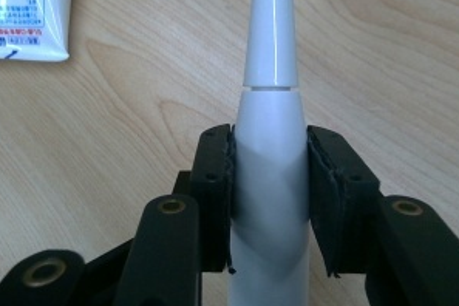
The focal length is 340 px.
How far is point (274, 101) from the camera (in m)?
0.090
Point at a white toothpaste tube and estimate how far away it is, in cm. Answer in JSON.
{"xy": [17, 30], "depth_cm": 17.5}
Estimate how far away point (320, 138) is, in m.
0.095
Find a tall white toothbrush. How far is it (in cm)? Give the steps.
Pixel: (268, 292)
Edge pixels: (236, 130), (305, 132)
Apparent size = sqrt((305 - 236)^2 + (132 - 130)^2) = 69 px
Actual size: about 1.9 cm
Distance from the camera = focal length * actual size / apparent size = 340 * 1.9 / 69 = 9.4 cm
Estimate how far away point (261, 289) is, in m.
0.093
